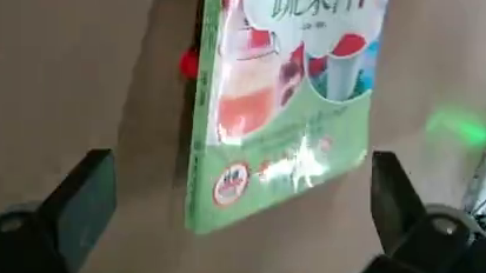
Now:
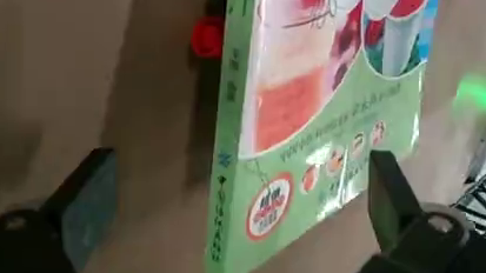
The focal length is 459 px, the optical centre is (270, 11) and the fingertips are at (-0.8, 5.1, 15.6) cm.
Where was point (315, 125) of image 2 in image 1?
[267, 130]
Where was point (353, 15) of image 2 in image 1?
[296, 54]
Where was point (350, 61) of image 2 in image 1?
[295, 86]
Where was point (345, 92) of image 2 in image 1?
[292, 108]
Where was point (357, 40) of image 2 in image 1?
[301, 71]
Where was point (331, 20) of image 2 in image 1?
[276, 56]
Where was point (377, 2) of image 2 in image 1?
[317, 45]
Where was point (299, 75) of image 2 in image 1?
[252, 92]
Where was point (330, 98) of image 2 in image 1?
[279, 111]
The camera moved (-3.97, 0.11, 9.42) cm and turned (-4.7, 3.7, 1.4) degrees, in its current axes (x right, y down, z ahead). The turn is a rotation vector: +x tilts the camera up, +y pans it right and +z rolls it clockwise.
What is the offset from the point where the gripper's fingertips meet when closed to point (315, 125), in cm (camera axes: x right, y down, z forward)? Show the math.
In image 1: (267, 130)
Lens distortion: small
Without the rotation = (267, 130) rotated by (4.7, -3.7, -1.4) degrees = (240, 91)
Disparity in x = 240 - 315 = -75 px
Pixels from centre = 240 - 270 = -30 px
Depth = (focal length * move right - pixels from centre * move ahead) / disparity = (459 * (-3.97) - (-30) * 9.42) / (-75) = (-1822.23 - (-282.6)) / (-75) = -1539.63 / (-75) = 20.5 cm
Right of the camera = (x - centre x) * depth / focal length = (315 - 270) * 20.5 / 459 = 2.0 cm
Down from the camera = (y - centre y) * depth / focal length = (125 - 11) * 20.5 / 459 = 5.1 cm
From the fingertips = (right, down, depth) - fingertips = (2.0, 5.1, 20.5) - (-0.8, 5.1, 15.6) = (2.8, 0.0, 4.9) cm
If I closed now, would that point be between the fingertips? no
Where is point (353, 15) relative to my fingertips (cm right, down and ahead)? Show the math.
In image 1: (296, 54)
Lens distortion: small
Without the rotation = (296, 54) rotated by (4.7, -3.7, -1.4) degrees = (267, 16)
Disparity in x = 267 - 353 = -86 px
Pixels from centre = 267 - 270 = -3 px
Depth = (focal length * move right - pixels from centre * move ahead) / disparity = (459 * (-3.97) - (-3) * 9.42) / (-86) = (-1822.23 - (-28.26)) / (-86) = -1793.97 / (-86) = 20.9 cm
Right of the camera = (x - centre x) * depth / focal length = (353 - 270) * 20.9 / 459 = 3.8 cm
Down from the camera = (y - centre y) * depth / focal length = (15 - 11) * 20.9 / 459 = 0.2 cm
From the fingertips = (right, down, depth) - fingertips = (3.8, 0.2, 20.9) - (-0.8, 5.1, 15.6) = (4.6, -4.9, 5.3) cm
If I closed now, would that point be between the fingertips? no
